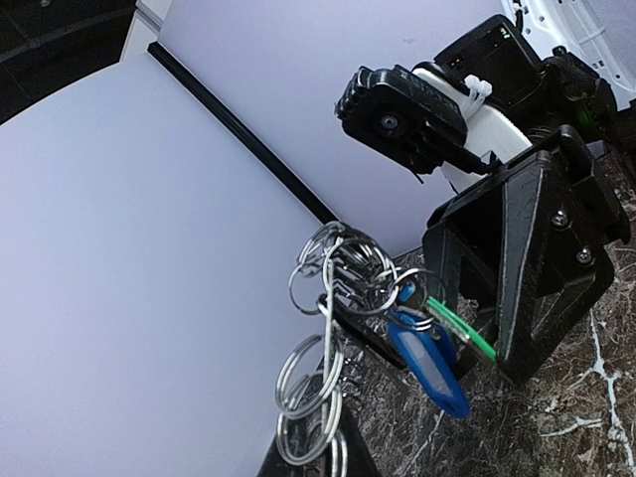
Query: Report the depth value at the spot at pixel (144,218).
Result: It's roughly 0.69 meters from the lens.
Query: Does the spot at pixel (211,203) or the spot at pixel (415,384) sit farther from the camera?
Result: The spot at pixel (211,203), by depth.
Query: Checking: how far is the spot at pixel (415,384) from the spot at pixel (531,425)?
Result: They're about 0.22 meters apart.
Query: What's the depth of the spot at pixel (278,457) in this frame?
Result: Looks like 0.07 meters.
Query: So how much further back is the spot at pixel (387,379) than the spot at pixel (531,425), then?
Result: Looks like 0.26 meters.
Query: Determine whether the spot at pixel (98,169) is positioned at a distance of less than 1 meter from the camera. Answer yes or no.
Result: Yes
